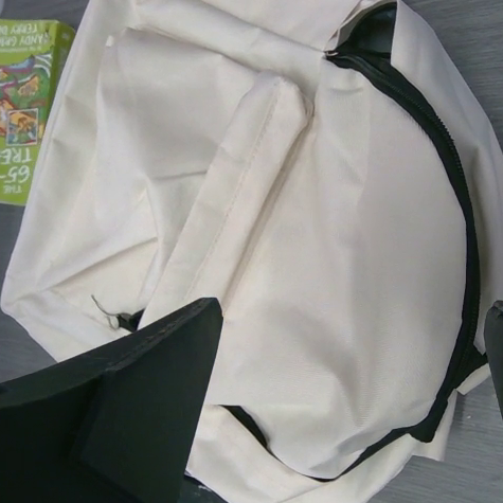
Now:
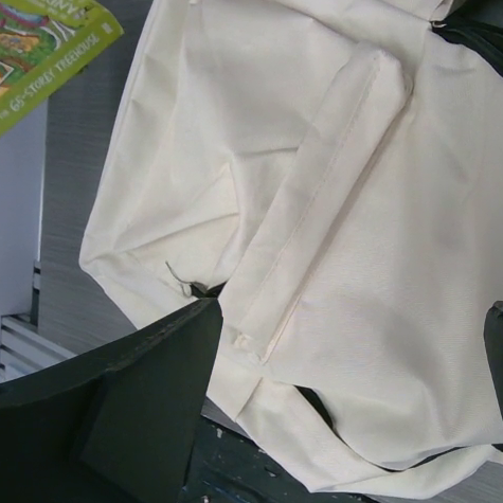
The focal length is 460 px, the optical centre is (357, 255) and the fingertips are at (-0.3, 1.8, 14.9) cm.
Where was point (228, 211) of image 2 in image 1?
[148, 236]
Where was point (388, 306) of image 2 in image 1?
[303, 311]
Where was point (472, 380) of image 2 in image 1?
[375, 365]
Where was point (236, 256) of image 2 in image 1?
[156, 278]
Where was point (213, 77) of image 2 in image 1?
[129, 111]
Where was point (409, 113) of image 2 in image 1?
[311, 132]
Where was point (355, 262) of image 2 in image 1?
[271, 273]
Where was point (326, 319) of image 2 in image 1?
[248, 332]
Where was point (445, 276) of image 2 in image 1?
[349, 275]
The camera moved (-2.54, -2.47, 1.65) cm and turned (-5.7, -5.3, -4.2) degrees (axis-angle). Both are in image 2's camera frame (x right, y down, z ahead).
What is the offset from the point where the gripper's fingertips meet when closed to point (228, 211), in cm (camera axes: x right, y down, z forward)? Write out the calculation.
Same point in image 1: (148, 236)
Lens distortion: small
With the camera's turn undone = (148, 236) rotated by (5.7, 5.3, 4.2) degrees = (199, 178)
Parallax in y = 178 - 211 = -33 px
Pixels from centre = 178 - 255 = -77 px
Depth = (focal length * move down - pixels from centre * move ahead) / parallax = (460 * (-2.47) - (-77) * 1.65) / (-33) = (-1136.2 - (-127.05)) / (-33) = -1009.15 / (-33) = 30.6 cm
Right of the camera = (x - centre x) * depth / focal length = (228 - 357) * 30.6 / 460 = -8.6 cm
Down from the camera = (y - centre y) * depth / focal length = (211 - 255) * 30.6 / 460 = -2.9 cm
Offset = (right, down, depth) - fingertips = (-8.6, -2.9, 30.6) - (-0.3, 1.8, 14.9) = (-8.3, -4.7, 15.7) cm
Between the fingers? no
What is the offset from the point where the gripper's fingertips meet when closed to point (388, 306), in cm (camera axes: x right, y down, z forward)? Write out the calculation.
Same point in image 1: (303, 311)
Lens distortion: small
With the camera's turn undone = (303, 311) rotated by (5.7, 5.3, 4.2) degrees = (344, 262)
Parallax in x = 344 - 388 = -44 px
Pixels from centre = 344 - 357 = -13 px
Depth = (focal length * move right - pixels from centre * move ahead) / parallax = (460 * (-2.54) - (-13) * 1.65) / (-44) = (-1168.4 - (-21.45)) / (-44) = -1146.95 / (-44) = 26.1 cm
Right of the camera = (x - centre x) * depth / focal length = (388 - 357) * 26.1 / 460 = 1.8 cm
Down from the camera = (y - centre y) * depth / focal length = (306 - 255) * 26.1 / 460 = 2.9 cm
Offset = (right, down, depth) - fingertips = (1.8, 2.9, 26.1) - (-0.3, 1.8, 14.9) = (2.1, 1.1, 11.2) cm
Between the fingers? no
